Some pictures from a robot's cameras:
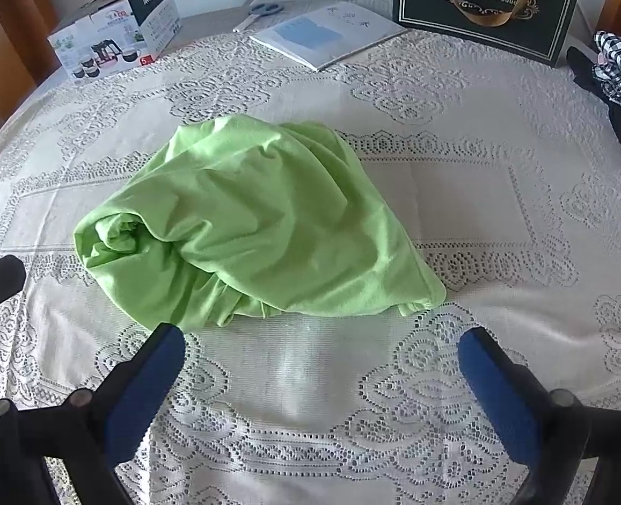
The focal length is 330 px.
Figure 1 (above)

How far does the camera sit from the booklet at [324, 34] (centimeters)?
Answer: 40.4 cm.
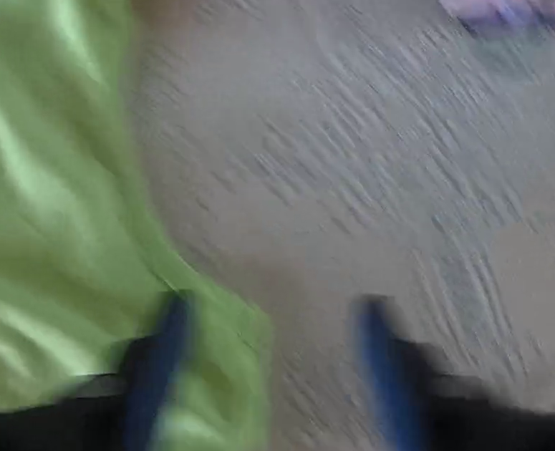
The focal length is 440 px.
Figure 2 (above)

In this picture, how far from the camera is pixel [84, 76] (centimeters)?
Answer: 23.4 cm or so.
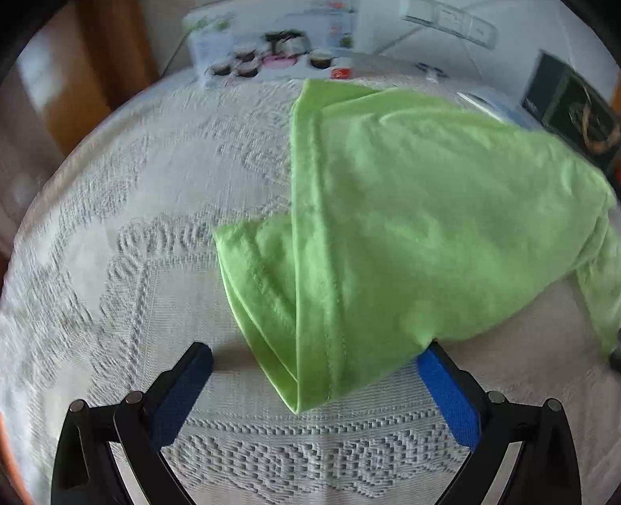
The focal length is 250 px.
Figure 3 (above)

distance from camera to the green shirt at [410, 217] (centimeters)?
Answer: It's roughly 13.2 cm from the lens.
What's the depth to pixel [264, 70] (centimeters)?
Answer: Roughly 25.5 cm.
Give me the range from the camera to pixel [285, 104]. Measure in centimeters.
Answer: Close to 21.1 cm.
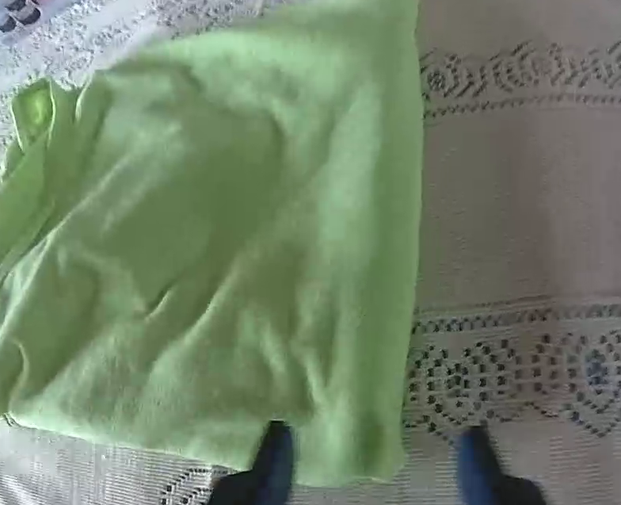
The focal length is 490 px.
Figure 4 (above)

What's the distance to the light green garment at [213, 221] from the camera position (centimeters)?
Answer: Somewhere near 20.0 cm.
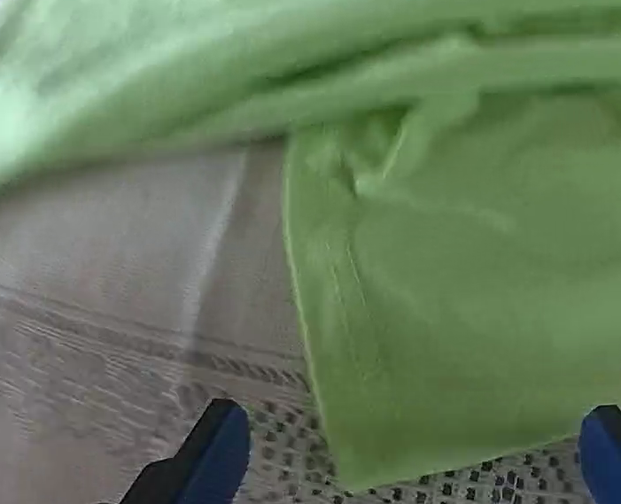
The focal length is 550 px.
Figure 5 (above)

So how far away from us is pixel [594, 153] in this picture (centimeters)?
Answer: Maybe 15.2 cm.
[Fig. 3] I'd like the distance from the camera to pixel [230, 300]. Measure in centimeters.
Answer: 11.3 cm or so.
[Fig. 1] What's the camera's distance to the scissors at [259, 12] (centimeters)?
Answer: Its depth is about 48.4 cm.
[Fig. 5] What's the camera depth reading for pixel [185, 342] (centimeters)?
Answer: Estimated at 15.7 cm.
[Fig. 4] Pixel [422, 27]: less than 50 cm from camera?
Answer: Yes.
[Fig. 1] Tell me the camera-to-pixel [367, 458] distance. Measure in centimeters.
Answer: That's 18.9 cm.
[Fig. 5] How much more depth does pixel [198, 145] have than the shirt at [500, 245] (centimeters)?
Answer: Pixel [198, 145] is farther by 4.4 cm.
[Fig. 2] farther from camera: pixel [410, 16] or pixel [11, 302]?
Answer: The more distant is pixel [410, 16].
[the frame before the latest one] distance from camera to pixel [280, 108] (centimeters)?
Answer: 21.8 cm.
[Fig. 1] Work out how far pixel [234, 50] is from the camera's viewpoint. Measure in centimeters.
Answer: Depth: 42.5 cm.
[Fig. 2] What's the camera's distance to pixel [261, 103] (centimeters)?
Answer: Its depth is about 22.5 cm.
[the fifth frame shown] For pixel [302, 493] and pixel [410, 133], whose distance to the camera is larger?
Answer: Farther: pixel [410, 133]
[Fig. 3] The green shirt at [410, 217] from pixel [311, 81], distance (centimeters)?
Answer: Straight line: 17.4 cm.
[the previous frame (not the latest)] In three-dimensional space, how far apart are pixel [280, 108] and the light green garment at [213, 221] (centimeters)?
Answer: It's about 6.1 cm.
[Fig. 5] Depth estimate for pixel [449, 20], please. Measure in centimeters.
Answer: Estimated at 16.7 cm.
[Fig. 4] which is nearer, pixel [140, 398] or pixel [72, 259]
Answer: Pixel [140, 398], by the look of it.
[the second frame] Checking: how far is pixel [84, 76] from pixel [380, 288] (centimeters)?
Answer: Approximately 20.3 cm.
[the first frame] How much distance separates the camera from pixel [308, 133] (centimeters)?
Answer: 27.8 cm or so.
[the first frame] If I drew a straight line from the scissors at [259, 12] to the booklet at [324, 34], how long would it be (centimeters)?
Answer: It comes to 18.6 cm.
